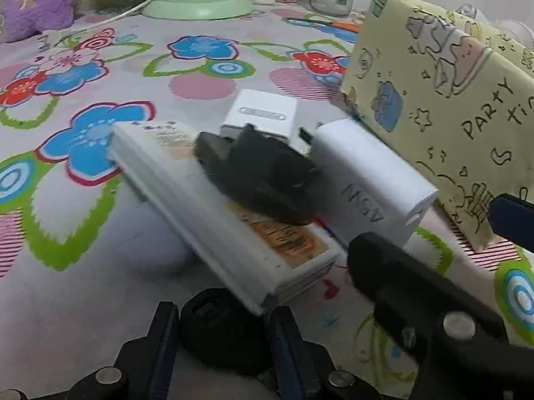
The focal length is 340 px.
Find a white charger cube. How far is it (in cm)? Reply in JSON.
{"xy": [270, 114], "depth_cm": 18.3}
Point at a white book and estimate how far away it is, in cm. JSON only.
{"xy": [267, 260], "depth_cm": 11.2}
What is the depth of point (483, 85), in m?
0.115
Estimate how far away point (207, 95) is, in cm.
24.4
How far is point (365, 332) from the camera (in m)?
0.125
